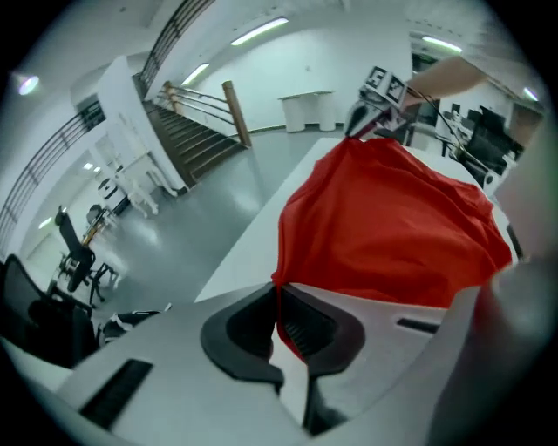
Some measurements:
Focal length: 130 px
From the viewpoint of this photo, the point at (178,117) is 228.7 centimetres away.
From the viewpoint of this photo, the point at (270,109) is 262.8 centimetres away.
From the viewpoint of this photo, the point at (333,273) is 14.1 centimetres away.
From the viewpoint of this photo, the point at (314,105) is 213.7 centimetres away.
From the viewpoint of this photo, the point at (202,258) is 87.2 centimetres away.
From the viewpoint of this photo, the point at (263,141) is 242.3 centimetres away.
